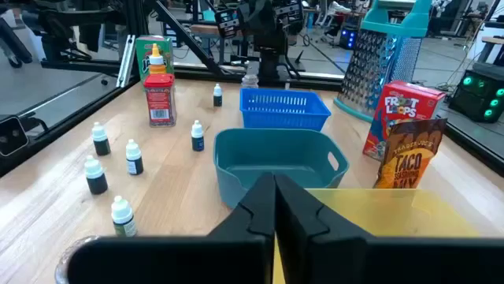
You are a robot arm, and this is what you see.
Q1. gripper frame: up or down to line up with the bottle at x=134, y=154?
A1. Down

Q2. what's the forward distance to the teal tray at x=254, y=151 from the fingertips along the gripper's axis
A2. 23.7 centimetres

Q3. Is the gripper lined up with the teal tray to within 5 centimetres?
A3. No

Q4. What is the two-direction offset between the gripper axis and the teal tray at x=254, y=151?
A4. Left 0.5 centimetres / down 8.5 centimetres

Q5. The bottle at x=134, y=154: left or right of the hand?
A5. Left

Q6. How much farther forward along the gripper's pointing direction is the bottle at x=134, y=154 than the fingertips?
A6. 20.4 centimetres

